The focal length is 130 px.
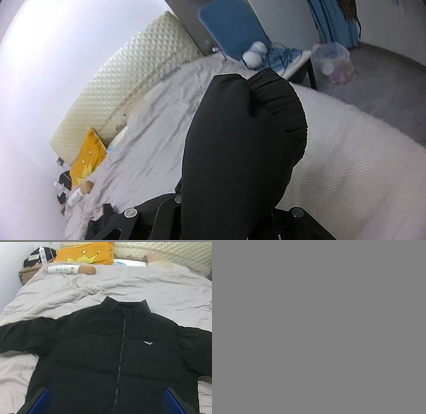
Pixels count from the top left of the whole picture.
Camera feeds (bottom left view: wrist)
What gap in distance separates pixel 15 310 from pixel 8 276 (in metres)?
0.837

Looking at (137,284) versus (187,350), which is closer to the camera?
(187,350)

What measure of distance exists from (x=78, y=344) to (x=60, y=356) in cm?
8.4

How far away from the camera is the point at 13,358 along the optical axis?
0.472 meters

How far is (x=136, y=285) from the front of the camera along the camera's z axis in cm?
88.8

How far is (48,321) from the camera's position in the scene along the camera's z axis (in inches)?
21.72

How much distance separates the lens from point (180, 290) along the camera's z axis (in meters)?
0.886

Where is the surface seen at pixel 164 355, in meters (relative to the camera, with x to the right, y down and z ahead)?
(0.227, 0.100, 0.468)

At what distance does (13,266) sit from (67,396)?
65.04 inches

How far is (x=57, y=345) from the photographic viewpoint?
0.495m

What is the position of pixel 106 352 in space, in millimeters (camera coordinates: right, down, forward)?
(0, 89, 474)

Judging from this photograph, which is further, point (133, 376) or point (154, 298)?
point (154, 298)

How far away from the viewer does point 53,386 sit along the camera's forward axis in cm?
37.4

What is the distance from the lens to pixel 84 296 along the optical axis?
80.8 centimetres

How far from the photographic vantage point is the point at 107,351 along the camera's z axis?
1.568ft

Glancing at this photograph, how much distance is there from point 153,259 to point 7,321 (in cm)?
143.2

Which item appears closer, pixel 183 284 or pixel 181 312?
pixel 181 312
